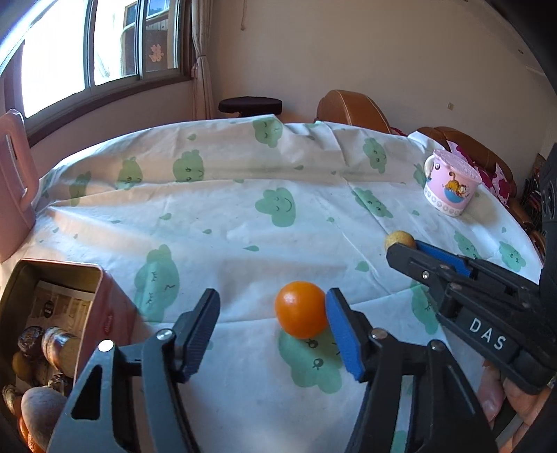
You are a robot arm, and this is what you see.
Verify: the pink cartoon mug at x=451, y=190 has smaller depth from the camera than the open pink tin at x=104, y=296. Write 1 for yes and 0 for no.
0

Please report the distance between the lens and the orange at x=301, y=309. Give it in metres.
I'd estimate 0.122 m.

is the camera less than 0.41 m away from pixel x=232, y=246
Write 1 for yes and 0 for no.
1

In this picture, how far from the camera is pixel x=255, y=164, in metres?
Its depth is about 0.271 m.

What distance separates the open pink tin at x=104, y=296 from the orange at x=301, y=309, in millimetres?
roughly 124 mm

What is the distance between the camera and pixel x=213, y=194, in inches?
I'd estimate 9.5 in.

